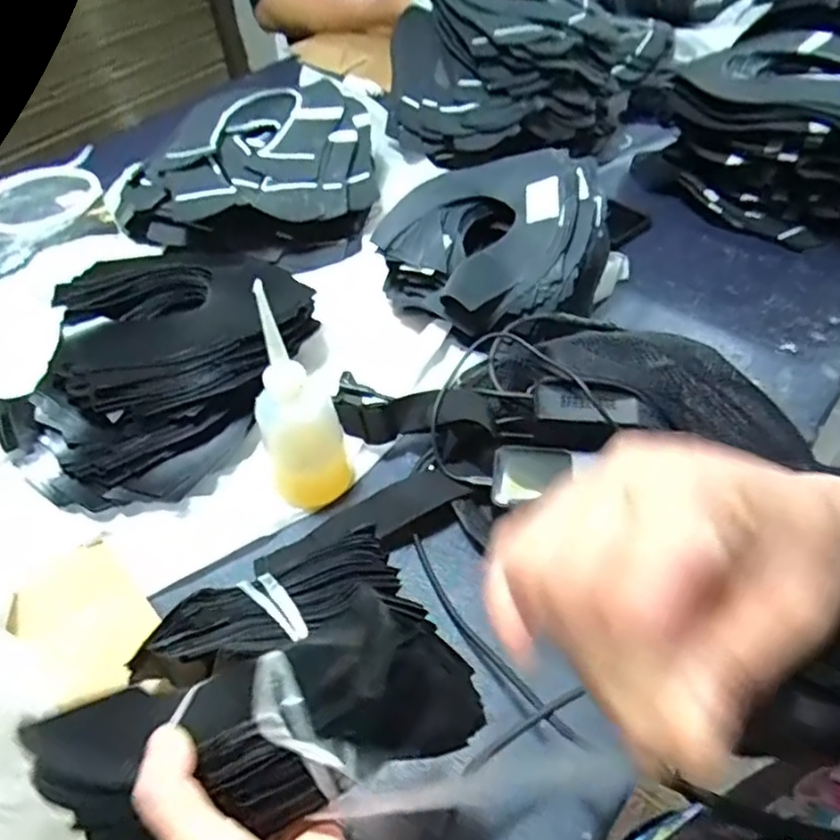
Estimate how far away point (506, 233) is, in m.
0.59
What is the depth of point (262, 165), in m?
0.73
